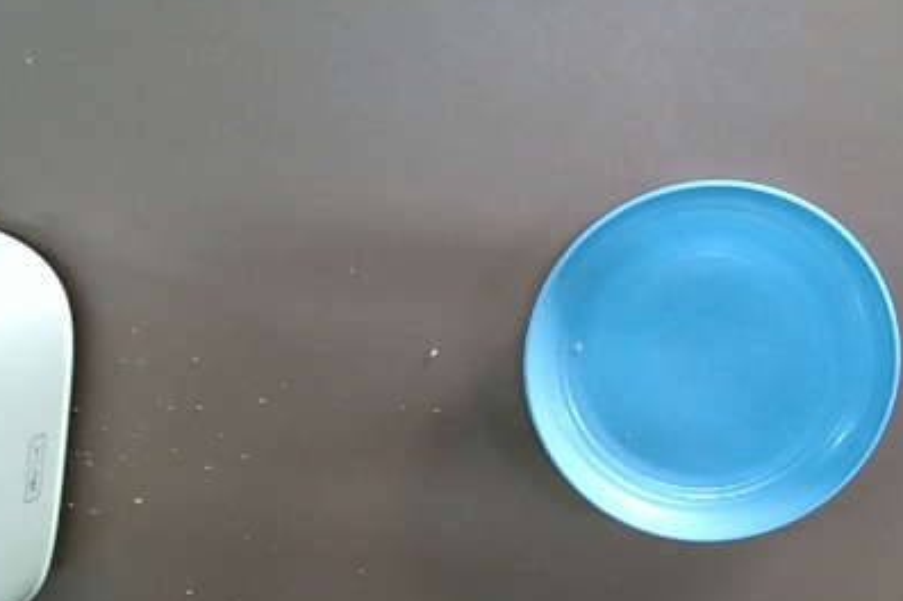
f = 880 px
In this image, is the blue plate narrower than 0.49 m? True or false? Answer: true
